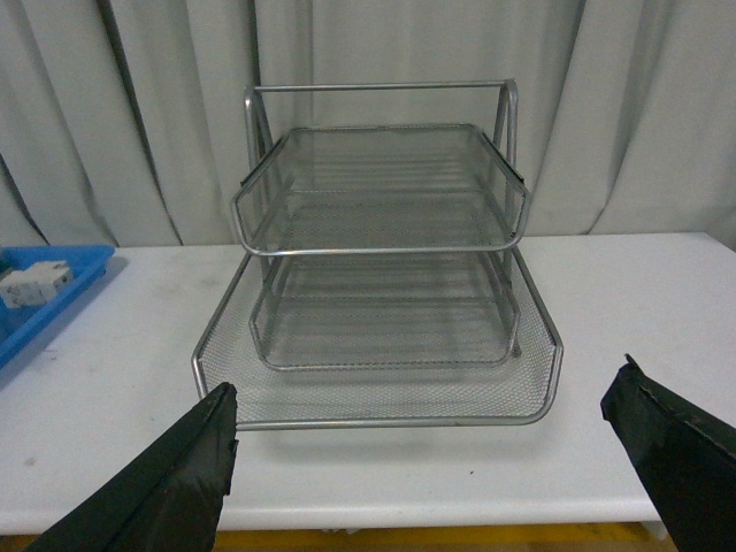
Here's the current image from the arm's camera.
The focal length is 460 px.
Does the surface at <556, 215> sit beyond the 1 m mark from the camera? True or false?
false

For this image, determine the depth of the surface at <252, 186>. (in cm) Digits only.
43.6

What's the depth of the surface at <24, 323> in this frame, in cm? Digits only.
55.9

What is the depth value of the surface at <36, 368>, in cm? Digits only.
52.0

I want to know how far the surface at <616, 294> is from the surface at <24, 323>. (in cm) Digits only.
75.6

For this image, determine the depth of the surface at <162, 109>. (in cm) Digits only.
63.0

